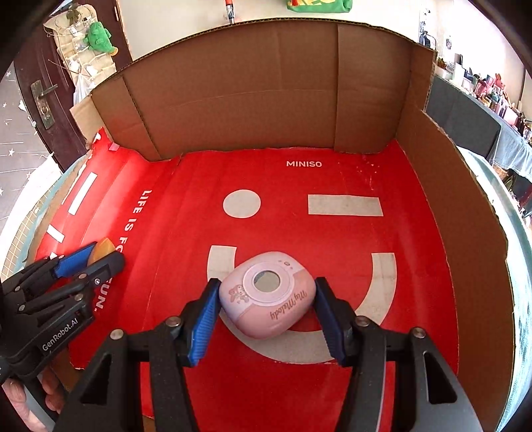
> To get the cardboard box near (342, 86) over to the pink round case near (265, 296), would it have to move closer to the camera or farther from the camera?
Closer.
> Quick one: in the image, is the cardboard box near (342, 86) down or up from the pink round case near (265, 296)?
Up.
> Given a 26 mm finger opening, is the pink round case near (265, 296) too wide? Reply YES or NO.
YES.
